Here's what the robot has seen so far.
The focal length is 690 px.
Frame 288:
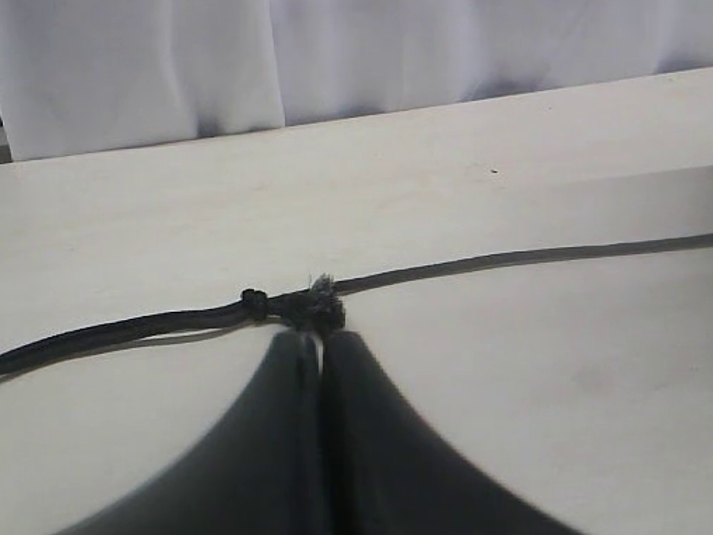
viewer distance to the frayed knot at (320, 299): 0.44 m
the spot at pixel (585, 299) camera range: 0.43 m
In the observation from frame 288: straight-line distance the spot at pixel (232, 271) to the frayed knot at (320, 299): 0.08 m
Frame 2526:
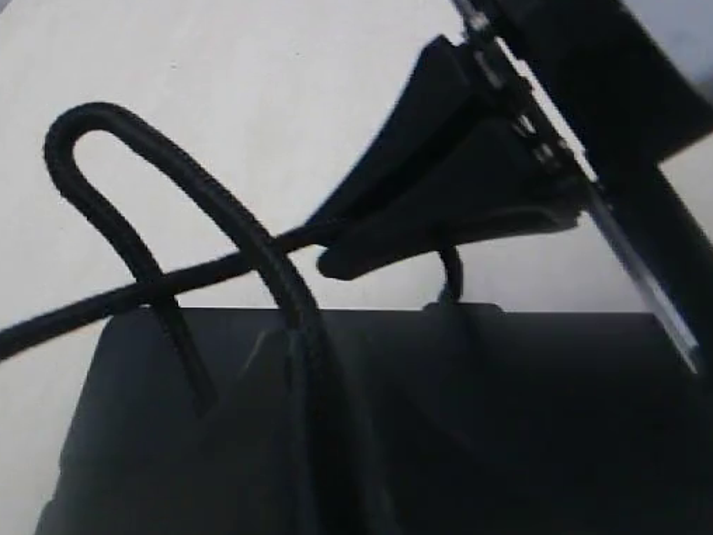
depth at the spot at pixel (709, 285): 0.17 m
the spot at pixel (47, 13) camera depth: 0.53 m
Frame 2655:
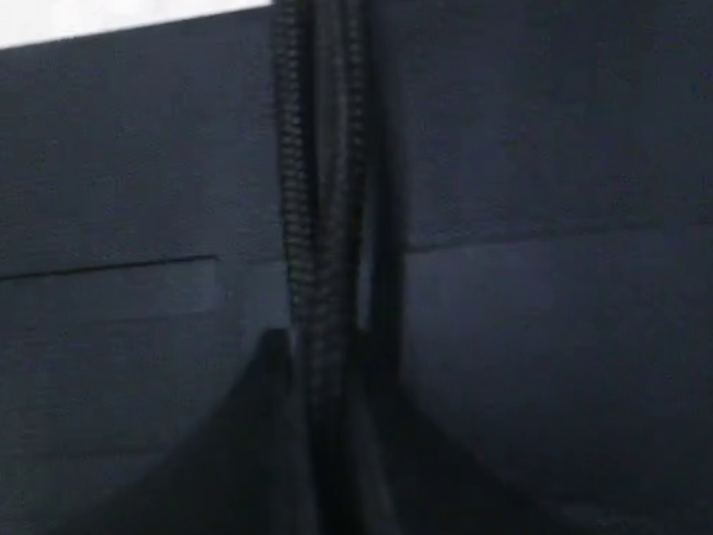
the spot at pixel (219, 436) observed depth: 0.08 m
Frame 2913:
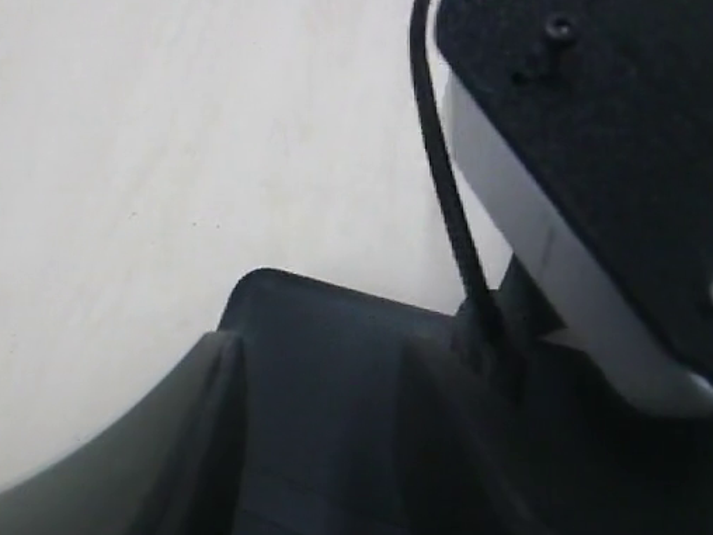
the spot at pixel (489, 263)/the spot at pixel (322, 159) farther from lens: the spot at pixel (322, 159)
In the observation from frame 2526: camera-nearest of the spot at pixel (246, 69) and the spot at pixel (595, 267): the spot at pixel (595, 267)
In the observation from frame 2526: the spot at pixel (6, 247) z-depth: 0.38 m
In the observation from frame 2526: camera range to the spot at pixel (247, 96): 0.44 m
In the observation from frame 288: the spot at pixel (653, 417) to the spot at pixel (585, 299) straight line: 0.10 m
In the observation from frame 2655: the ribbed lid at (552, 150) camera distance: 0.13 m
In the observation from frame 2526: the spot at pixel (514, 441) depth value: 0.22 m
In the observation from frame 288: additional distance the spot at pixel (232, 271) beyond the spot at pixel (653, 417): 0.13 m
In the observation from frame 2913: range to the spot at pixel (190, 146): 0.35 m
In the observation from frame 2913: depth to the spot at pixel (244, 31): 0.37 m
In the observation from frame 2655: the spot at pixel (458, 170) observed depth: 0.13 m
